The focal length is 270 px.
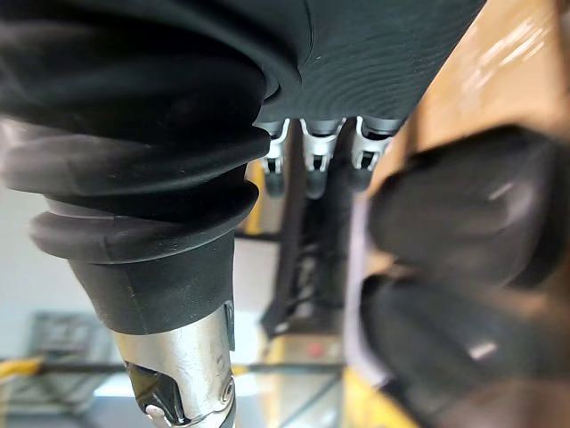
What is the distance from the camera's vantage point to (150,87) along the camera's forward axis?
0.044 meters

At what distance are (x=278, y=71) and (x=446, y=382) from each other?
11.59 inches

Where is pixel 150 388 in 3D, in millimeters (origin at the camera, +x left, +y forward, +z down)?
(37, 77, 47)

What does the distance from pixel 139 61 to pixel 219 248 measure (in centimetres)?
4.2

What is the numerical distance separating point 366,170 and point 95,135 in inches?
5.14

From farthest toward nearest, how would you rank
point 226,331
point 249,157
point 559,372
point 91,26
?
1. point 559,372
2. point 226,331
3. point 249,157
4. point 91,26

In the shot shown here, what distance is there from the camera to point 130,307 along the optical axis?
0.216ft

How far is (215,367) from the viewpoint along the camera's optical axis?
85 millimetres

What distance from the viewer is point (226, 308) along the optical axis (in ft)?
0.274

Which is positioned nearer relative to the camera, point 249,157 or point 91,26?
point 91,26

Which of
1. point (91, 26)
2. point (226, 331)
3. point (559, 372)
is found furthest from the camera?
point (559, 372)

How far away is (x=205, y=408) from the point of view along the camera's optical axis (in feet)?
0.277

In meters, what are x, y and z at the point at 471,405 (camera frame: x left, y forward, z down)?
(-0.159, 0.221, 0.149)

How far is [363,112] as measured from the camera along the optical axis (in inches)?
3.80

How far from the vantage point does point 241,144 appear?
0.193 ft

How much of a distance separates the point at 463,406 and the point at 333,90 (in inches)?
10.95

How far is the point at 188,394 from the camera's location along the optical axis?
80mm

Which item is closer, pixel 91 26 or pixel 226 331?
pixel 91 26

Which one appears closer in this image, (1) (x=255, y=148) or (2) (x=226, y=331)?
(1) (x=255, y=148)

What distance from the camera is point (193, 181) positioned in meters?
0.054

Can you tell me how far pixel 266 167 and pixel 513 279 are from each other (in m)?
0.221

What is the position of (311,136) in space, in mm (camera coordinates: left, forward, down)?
(-18, 149, -49)

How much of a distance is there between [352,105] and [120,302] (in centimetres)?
9.0
